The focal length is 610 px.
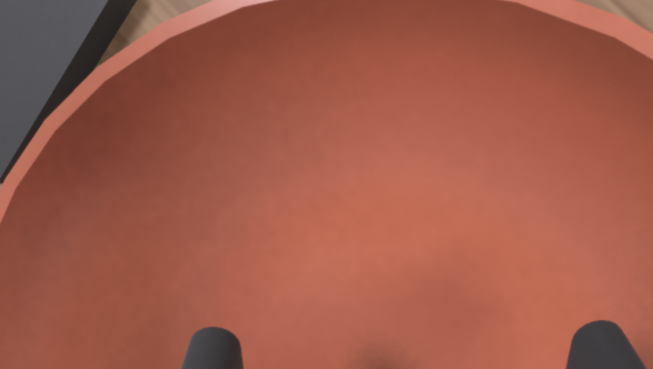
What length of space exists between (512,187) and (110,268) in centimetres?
9.4

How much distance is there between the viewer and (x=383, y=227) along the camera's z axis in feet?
0.460

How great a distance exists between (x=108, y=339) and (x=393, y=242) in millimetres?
74

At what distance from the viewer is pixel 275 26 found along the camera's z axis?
112mm

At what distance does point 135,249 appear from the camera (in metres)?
0.146

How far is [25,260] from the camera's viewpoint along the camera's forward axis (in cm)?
13.5

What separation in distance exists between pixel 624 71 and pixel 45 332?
0.133 meters

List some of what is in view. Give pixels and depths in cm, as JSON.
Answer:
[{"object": "bowl", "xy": [394, 238], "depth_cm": 14.0}]

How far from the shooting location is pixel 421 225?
0.452 ft

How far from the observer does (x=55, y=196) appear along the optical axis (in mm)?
131

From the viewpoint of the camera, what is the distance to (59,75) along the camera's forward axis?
0.154 meters

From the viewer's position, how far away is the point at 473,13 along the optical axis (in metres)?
0.100

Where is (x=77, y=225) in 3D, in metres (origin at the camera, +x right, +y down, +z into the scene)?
(-0.055, 0.009, 0.137)

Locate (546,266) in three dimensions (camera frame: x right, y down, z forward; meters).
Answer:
(0.048, 0.018, 0.130)
